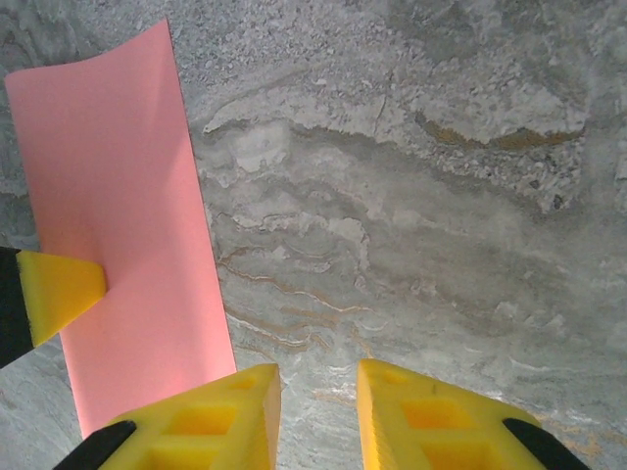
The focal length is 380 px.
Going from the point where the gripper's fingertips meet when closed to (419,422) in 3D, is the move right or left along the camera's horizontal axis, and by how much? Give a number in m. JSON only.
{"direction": "right", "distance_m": 0.019}

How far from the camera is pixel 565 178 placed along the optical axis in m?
0.092

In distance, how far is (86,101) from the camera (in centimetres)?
17.9

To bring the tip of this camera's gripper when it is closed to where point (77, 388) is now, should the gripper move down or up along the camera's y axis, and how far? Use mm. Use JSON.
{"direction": "down", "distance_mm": 52}

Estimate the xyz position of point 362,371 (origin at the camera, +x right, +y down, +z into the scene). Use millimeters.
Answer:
(11, 30, 84)

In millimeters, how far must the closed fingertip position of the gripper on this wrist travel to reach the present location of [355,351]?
36

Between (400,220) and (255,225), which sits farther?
(255,225)

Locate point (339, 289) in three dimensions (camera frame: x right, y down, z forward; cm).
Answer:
(0.8, 1.8, 12.7)

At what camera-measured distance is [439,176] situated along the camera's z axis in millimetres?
107

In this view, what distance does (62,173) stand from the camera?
196 millimetres

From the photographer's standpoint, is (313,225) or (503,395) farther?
(313,225)

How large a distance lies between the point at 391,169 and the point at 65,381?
0.227 m

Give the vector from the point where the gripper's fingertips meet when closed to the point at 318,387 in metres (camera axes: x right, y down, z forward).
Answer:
(0.000, 0.019, 0.042)

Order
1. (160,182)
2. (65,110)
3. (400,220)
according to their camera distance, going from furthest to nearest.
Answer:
(65,110) > (160,182) > (400,220)

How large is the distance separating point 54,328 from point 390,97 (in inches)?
5.68

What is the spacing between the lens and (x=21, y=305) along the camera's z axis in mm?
134

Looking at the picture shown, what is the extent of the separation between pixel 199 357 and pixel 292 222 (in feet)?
0.255

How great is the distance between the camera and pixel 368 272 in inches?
4.75

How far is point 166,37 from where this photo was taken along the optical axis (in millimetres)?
149

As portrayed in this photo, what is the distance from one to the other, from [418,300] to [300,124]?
6.7 cm

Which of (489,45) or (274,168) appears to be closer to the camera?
(489,45)

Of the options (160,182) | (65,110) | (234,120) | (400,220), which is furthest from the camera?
(65,110)

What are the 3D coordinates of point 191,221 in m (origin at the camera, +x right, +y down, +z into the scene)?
(-0.050, -0.006, 0.155)

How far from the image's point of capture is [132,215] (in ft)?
0.567

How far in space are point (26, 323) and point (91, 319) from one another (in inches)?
2.70

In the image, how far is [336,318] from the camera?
0.421 ft

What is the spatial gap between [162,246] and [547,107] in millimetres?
148
